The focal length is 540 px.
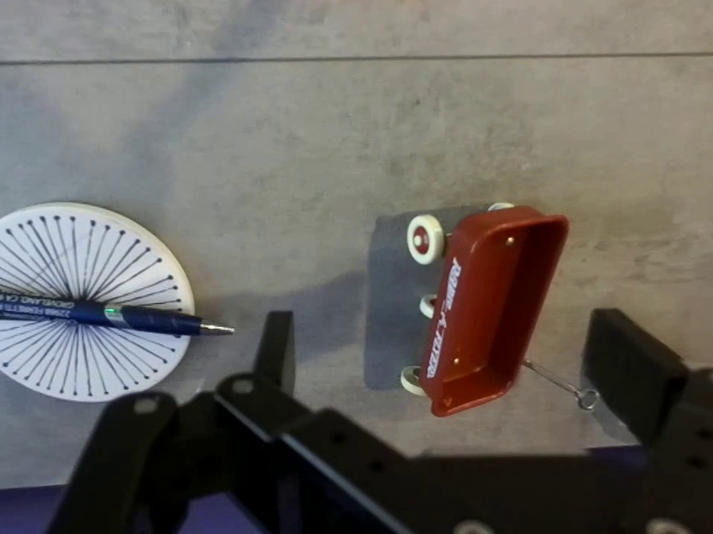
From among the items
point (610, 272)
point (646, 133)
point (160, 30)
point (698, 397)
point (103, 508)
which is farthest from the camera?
point (610, 272)

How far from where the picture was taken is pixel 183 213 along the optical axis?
0.248 m

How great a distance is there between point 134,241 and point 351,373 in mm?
133

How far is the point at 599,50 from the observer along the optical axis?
23.7 centimetres

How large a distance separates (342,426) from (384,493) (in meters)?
0.018

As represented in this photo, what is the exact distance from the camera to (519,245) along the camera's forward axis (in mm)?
224

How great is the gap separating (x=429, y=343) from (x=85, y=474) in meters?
0.165

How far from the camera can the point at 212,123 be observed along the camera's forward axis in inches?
9.15

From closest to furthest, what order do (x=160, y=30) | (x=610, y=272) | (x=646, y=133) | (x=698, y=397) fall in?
1. (x=698, y=397)
2. (x=160, y=30)
3. (x=646, y=133)
4. (x=610, y=272)

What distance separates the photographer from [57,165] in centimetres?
23.2

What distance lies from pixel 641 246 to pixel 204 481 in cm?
25.1

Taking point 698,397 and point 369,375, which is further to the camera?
point 369,375

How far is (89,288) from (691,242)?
0.298 m

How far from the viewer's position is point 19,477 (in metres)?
0.306

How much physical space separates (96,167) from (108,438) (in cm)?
17.1

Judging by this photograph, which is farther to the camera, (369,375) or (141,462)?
(369,375)

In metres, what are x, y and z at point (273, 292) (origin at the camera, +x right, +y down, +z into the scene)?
(-0.042, 0.013, 0.272)

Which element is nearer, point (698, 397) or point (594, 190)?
point (698, 397)

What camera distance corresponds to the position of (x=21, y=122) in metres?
0.222

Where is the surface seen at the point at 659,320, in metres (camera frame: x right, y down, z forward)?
(0.165, 0.029, 0.304)

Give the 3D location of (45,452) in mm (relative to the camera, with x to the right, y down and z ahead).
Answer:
(-175, 104, 300)

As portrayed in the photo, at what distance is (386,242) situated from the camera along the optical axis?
26.7cm

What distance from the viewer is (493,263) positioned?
22.1 centimetres
